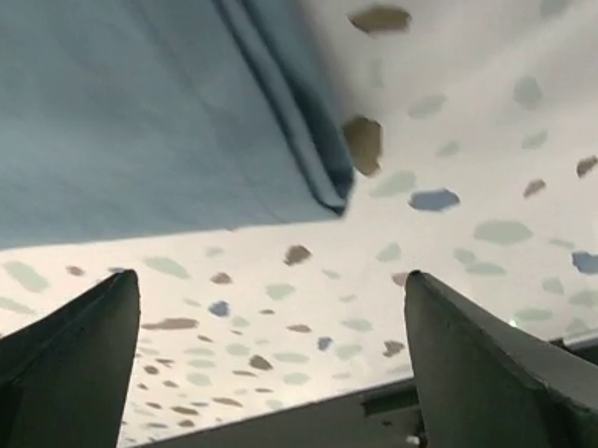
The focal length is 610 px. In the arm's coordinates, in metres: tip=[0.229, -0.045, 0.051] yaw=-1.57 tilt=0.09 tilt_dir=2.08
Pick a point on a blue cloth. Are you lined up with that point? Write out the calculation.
Blue cloth: pixel (41, 39)
Going straight down, the gripper lands at: (281, 160)
Error right in the picture ~ -0.063 m
Error up in the picture ~ 0.032 m
Picture right, in the arm's axes = (cos(yaw), sin(yaw)) = (cos(-1.57), sin(-1.57)) = (0.001, -1.000)
Picture up, in the arm's axes = (-sin(yaw), cos(yaw)) = (1.000, 0.001)
Move = error right * picture right + error up * picture up = -0.063 * (0.001, -1.000) + 0.032 * (1.000, 0.001) = (0.032, 0.063) m
Goal = tip + move = (0.229, -0.045) + (0.032, 0.063) = (0.261, 0.018) m
Distance to move = sqrt(0.032**2 + 0.063**2) = 0.071 m
Lined up (within 0.02 m)? 0.071 >= 0.02, so no
